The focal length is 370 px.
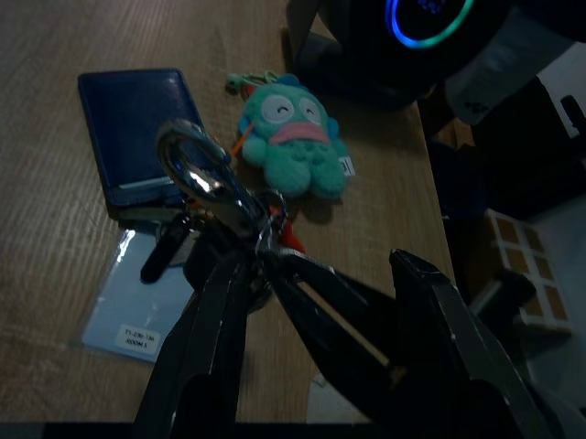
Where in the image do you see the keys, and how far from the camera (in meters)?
(223,205), 0.106 meters

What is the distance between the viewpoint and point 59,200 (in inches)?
7.87

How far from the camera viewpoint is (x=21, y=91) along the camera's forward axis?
21.5 centimetres

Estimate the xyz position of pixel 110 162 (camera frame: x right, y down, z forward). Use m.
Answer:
(-0.112, -0.034, 0.213)

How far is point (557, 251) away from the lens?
93.8 centimetres

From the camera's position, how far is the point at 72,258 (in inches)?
7.55

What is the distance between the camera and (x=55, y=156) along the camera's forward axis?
209 mm

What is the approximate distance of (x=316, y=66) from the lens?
1.157 ft

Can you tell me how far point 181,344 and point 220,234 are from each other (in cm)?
5.3

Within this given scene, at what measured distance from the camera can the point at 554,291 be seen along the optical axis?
92.7 cm

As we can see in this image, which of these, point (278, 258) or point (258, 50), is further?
point (258, 50)

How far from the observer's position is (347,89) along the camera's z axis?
36.1cm

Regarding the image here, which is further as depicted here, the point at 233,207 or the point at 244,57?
the point at 244,57

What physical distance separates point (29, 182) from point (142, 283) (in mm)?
83

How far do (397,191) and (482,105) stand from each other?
613 mm

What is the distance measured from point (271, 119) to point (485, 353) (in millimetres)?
218

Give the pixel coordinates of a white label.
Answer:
(138, 338)

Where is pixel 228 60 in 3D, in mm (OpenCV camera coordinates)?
(-60, -135, 308)
